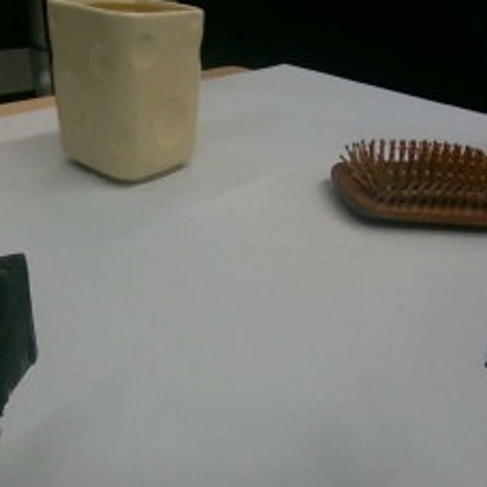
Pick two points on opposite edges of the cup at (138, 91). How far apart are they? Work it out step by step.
Actual size ≈ 10.0 cm
Endpoints: (54, 91), (199, 91)
Size in pixels = 199 - 54 = 145 px
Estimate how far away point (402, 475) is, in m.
0.16
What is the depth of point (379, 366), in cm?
20.1
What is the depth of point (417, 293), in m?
0.25
